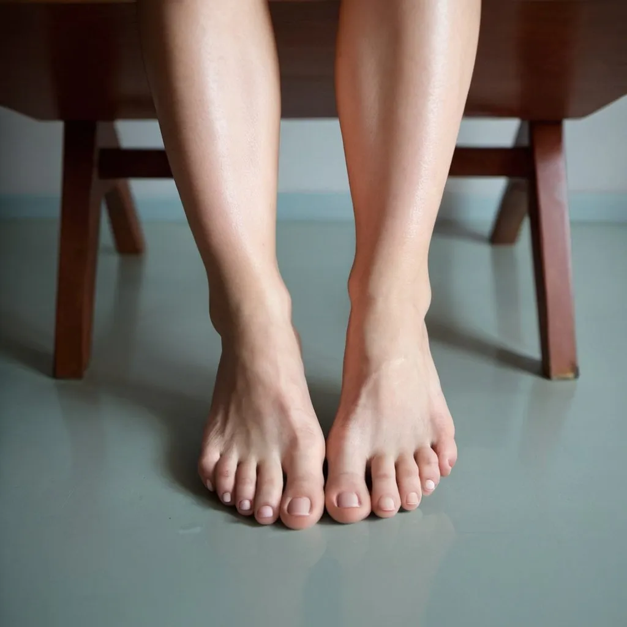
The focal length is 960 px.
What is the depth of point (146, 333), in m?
1.146
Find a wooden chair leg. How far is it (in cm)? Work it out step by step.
Position in the image: (551, 251)
Edges: (544, 123), (559, 377)
Apparent span = sqrt((559 - 544)^2 + (377 - 123)^2) = 254 px
True span ≈ 27.0 cm
Depth = focal length * true span / apparent span = 960 * 27.0 / 254 = 102.0 cm
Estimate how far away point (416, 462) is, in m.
0.814
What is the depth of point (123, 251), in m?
1.446
